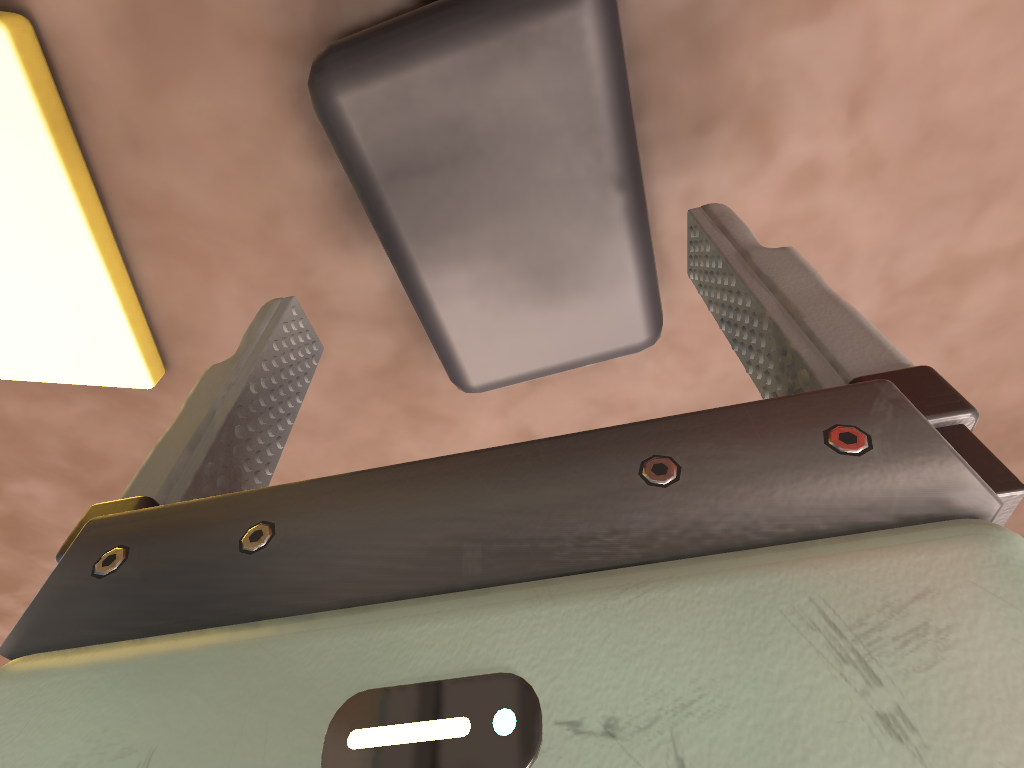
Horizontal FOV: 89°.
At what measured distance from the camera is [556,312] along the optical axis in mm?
186

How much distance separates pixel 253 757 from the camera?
4.6 centimetres

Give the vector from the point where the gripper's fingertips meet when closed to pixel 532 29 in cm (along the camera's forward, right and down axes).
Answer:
(-1.7, 1.1, -6.2)

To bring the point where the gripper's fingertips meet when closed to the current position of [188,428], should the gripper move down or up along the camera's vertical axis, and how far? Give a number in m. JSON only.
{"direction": "down", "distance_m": 0.038}

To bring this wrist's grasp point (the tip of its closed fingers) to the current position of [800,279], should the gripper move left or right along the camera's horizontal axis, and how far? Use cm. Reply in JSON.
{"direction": "right", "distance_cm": 6.3}

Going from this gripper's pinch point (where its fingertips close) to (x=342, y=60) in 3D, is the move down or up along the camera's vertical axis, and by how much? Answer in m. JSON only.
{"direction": "up", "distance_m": 0.057}

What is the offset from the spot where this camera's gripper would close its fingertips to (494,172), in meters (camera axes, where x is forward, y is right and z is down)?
(0.005, 0.001, -0.034)

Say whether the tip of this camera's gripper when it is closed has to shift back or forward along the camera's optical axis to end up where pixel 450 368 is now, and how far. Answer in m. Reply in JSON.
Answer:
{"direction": "forward", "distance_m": 0.054}

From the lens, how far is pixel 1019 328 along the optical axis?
0.747 ft

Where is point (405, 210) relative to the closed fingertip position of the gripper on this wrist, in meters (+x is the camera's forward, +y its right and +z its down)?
(0.011, -0.027, -0.025)

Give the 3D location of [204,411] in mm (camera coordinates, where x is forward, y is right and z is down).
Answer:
(112, -67, 6)

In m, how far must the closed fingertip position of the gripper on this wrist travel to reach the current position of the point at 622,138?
0.06

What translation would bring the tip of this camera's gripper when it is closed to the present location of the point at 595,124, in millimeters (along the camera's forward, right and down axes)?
(-3, 30, -45)

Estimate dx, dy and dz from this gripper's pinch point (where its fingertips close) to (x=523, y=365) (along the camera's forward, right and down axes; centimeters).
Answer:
(5.1, 1.0, 2.2)

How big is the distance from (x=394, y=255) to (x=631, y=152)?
82mm

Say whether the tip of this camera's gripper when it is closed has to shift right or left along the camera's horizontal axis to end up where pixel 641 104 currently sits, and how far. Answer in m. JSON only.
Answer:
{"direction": "right", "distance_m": 0.048}

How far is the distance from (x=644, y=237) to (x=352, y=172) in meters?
0.10

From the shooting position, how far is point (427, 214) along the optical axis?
0.16 m

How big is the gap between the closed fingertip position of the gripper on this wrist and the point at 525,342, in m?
0.05

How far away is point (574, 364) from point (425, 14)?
121 millimetres
